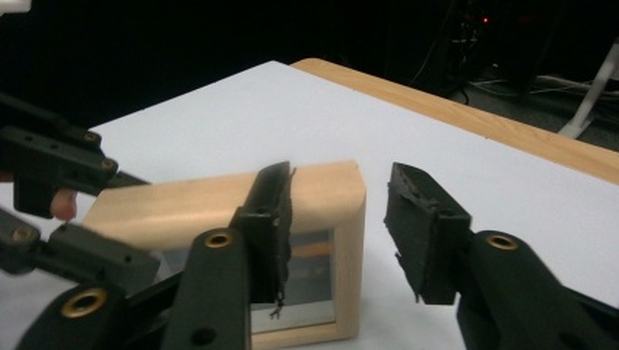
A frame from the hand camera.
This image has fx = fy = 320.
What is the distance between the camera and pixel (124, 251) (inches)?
About 5.0in
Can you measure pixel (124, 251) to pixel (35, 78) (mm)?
About 805mm
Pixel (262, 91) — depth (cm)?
About 49.9cm
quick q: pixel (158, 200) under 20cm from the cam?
Yes
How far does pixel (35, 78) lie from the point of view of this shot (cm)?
About 68.8cm
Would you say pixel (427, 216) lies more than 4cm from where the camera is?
Yes
